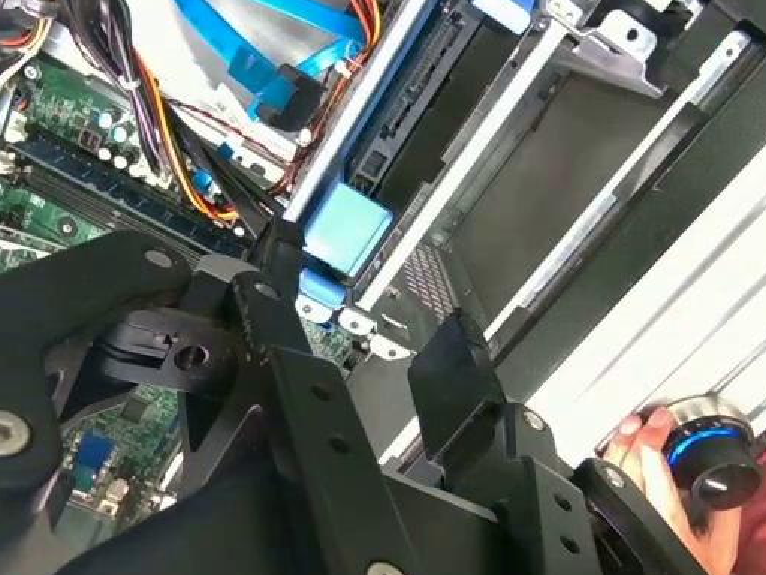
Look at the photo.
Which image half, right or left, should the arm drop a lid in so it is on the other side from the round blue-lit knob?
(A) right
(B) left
(B) left
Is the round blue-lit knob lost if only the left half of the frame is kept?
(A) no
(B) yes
(B) yes
